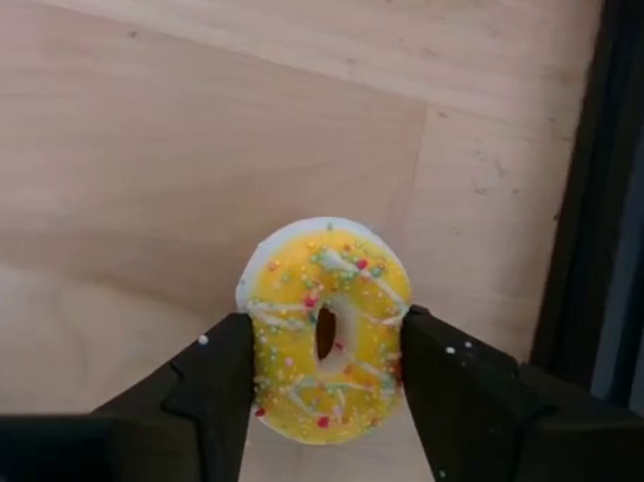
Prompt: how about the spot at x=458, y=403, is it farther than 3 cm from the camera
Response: Yes

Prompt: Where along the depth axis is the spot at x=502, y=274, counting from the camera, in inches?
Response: 5.1

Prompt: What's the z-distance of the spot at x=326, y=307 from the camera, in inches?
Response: 4.2

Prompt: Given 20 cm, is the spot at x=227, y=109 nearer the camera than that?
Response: Yes

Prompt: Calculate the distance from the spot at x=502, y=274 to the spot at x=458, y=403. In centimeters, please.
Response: 6.2

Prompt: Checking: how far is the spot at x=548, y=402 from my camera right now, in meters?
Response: 0.064

